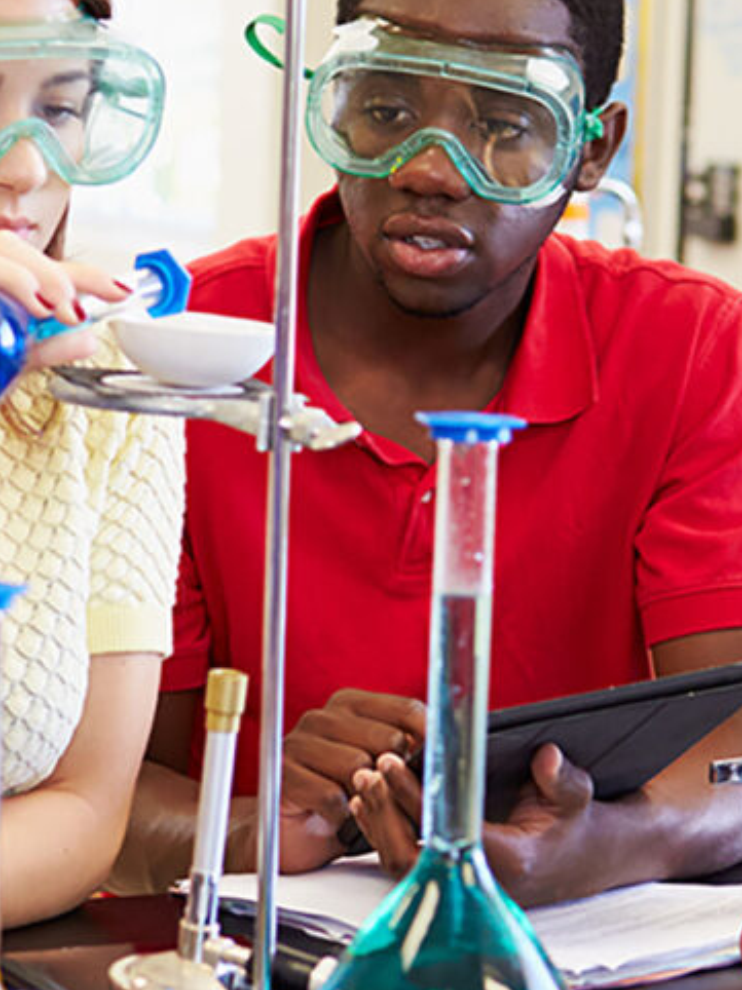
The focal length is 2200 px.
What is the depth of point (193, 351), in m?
1.067
